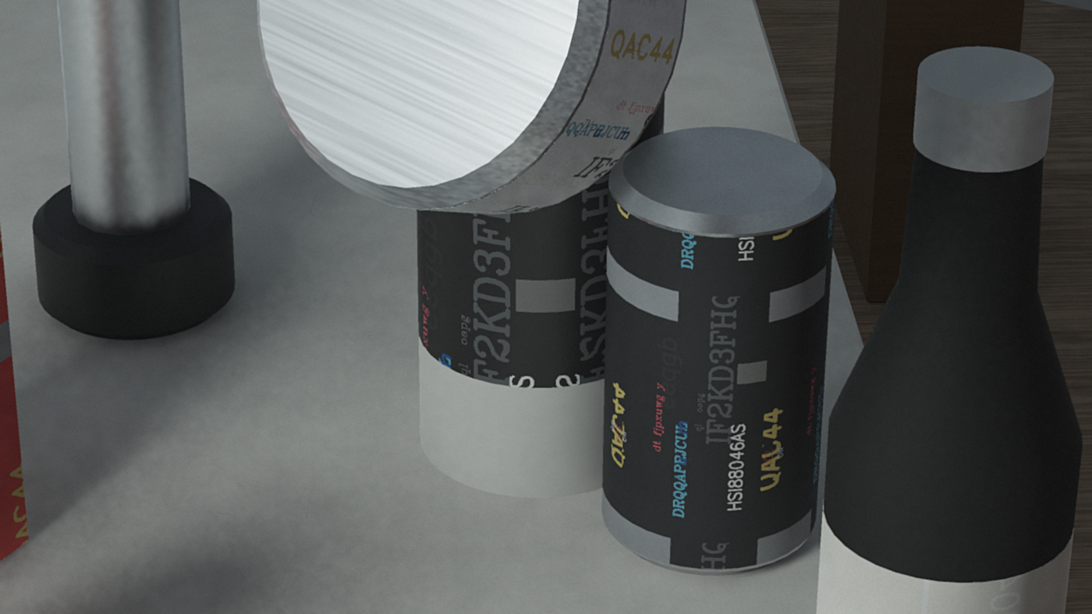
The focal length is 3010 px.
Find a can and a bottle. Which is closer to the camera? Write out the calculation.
Can: pixel (715, 347), depth ≈ 86.3 cm
Bottle: pixel (959, 375), depth ≈ 68.4 cm
Compare the depths: 68.4 < 86.3
Answer: bottle
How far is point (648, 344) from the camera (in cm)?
87.1
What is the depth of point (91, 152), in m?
1.009
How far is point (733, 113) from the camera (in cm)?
119.2
